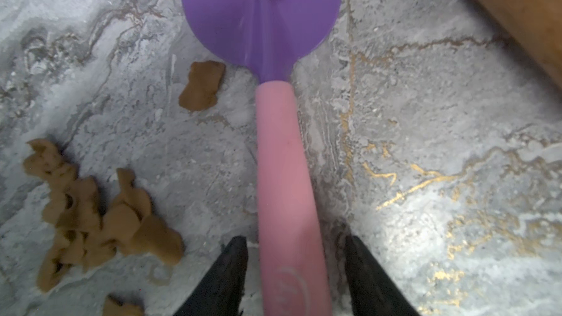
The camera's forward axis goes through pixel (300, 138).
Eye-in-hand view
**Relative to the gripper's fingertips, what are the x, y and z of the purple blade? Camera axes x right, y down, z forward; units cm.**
[-1.8, -9.7, 0.3]

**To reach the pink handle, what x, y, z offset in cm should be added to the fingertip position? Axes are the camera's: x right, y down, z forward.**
[-0.5, -3.9, -1.5]

